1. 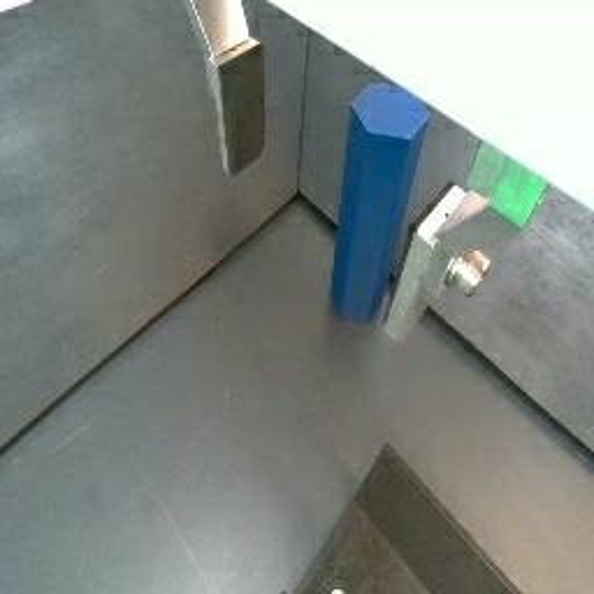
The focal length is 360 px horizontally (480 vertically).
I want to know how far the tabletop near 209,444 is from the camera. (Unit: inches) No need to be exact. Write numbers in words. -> eleven inches
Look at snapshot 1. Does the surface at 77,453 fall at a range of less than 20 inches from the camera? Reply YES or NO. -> YES
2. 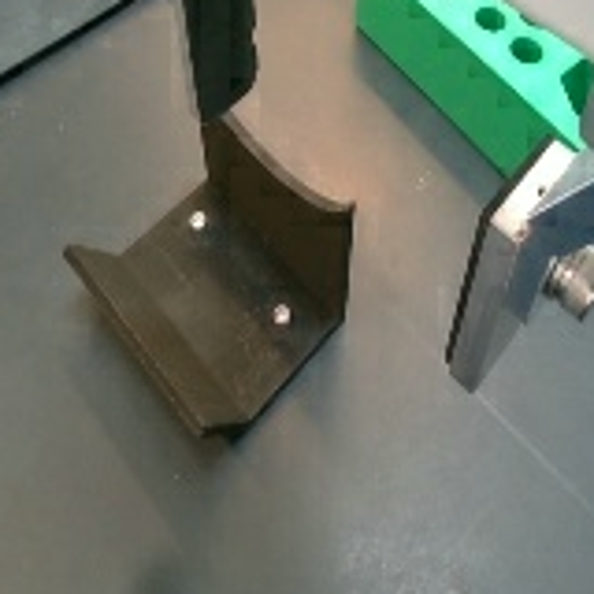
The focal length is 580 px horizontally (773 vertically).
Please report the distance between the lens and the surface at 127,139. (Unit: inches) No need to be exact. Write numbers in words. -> sixteen inches
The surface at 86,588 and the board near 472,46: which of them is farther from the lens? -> the board near 472,46
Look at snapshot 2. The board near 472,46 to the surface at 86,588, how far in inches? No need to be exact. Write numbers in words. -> thirteen inches
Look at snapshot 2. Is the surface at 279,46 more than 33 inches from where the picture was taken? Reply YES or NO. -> NO
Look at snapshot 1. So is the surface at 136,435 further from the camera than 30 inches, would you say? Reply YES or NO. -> NO
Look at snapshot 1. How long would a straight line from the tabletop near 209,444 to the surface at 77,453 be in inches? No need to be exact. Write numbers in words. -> four inches
